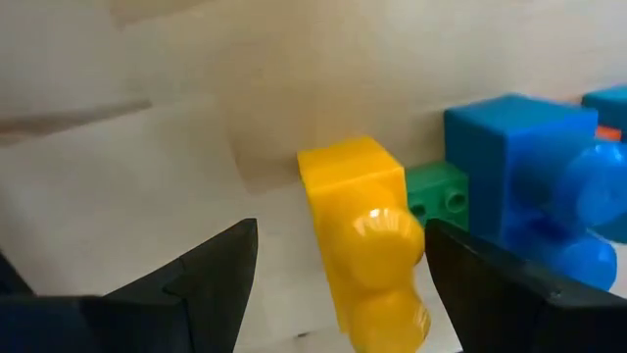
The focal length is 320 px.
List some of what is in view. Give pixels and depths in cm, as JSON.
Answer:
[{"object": "small green block", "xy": [437, 194], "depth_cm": 12.3}, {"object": "blue block", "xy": [518, 168], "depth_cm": 10.2}, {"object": "yellow block", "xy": [360, 244], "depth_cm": 8.8}]

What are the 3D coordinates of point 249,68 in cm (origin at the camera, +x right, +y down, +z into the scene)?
(-2.5, -4.2, 12.1)

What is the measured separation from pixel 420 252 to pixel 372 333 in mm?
30

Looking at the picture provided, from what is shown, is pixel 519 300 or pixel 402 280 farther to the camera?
pixel 402 280

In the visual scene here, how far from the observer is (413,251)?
91mm

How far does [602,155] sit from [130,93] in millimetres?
156

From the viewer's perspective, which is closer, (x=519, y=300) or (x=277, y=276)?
(x=519, y=300)

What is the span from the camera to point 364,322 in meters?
0.098

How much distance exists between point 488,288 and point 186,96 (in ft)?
0.388

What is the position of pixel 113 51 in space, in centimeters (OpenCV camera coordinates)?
(-7.3, -4.6, 11.4)

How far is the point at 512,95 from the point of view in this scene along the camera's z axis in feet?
0.435

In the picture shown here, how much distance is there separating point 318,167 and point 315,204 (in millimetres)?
21

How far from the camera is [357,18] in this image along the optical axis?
0.117 metres

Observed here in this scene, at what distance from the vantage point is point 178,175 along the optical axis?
0.136 metres

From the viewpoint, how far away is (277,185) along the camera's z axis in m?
0.143

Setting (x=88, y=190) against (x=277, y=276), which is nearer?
(x=88, y=190)

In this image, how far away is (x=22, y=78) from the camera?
114 millimetres

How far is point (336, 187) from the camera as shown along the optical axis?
0.319ft
